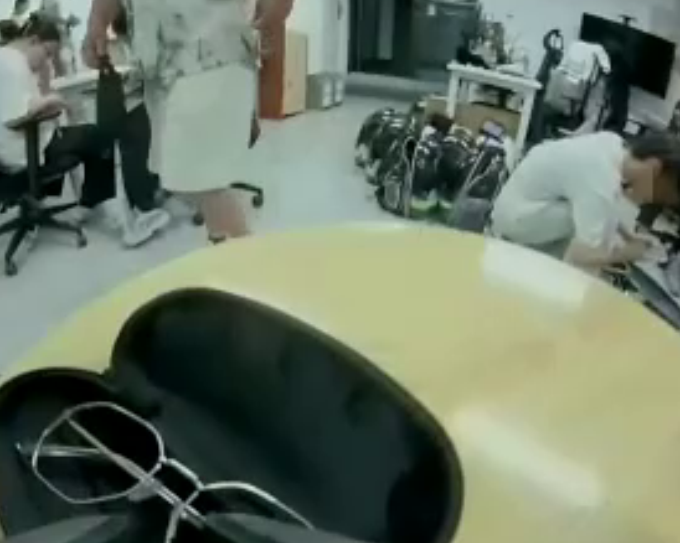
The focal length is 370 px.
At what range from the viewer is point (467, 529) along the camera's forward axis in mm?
145

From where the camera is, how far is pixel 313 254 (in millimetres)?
303

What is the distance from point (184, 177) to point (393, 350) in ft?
3.08

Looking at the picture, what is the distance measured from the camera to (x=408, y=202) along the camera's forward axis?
6.943ft

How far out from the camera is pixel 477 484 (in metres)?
0.16

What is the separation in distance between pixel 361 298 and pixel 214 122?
0.88 m

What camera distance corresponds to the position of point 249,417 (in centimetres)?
15.1

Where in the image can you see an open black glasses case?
(328, 412)

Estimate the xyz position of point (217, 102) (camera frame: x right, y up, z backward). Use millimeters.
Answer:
(-290, 455, -938)

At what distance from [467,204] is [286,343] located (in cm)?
203.5

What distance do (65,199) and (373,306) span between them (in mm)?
2294

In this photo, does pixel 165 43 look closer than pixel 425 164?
Yes

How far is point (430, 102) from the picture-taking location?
2.81 metres

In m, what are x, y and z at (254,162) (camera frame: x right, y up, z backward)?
(-0.580, 0.809, -2.722)

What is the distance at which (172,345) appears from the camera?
164mm

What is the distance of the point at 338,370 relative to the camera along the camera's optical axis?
0.15 m

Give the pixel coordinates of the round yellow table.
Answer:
(564,422)

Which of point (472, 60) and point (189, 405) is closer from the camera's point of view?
point (189, 405)

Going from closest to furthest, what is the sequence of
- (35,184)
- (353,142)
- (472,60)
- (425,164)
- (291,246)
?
(291,246) → (35,184) → (425,164) → (472,60) → (353,142)
